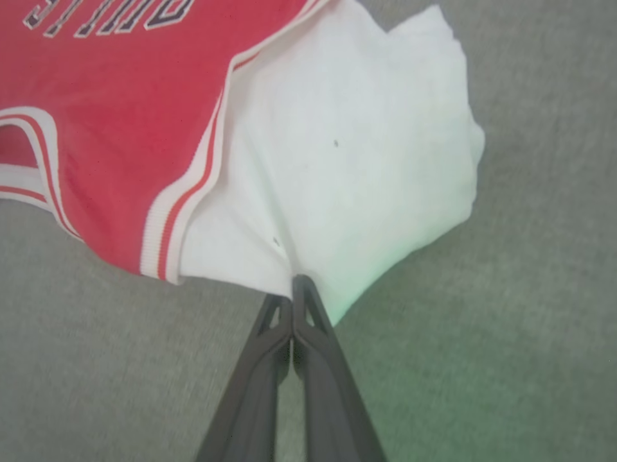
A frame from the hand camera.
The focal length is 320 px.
Question: How far from the camera would you say the spot at (594, 26) is?
[A] 72 mm
[B] 21 mm
[C] 39 mm
[D] 134 mm
Answer: [D]

Question: How far from the camera would you say the spot at (111, 411) is?
[A] 221 mm
[B] 311 mm
[C] 112 mm
[D] 157 mm
Answer: [D]

Question: How far from the camera would you say the spot at (370, 100) is?
[A] 125 mm
[B] 268 mm
[C] 58 mm
[D] 27 mm
Answer: [A]

Question: How far from the camera would you say the spot at (214, 45) is?
[A] 456 mm
[B] 152 mm
[C] 263 mm
Answer: [B]

Question: How far from the camera would you say the spot at (230, 142) is?
[A] 135 mm
[B] 265 mm
Answer: [A]

Question: How far from the camera would you say the spot at (456, 285) is?
[A] 127 mm
[B] 53 mm
[C] 82 mm
[D] 34 mm
Answer: [A]

Question: From this vantage point, how far off is the spot at (284, 20)?
[A] 38 mm
[B] 143 mm
[C] 280 mm
[D] 73 mm
Answer: [B]

Question: For the log: distance between the spot at (594, 26) and the spot at (370, 100)?
[A] 103 mm
[B] 52 mm
Answer: [A]

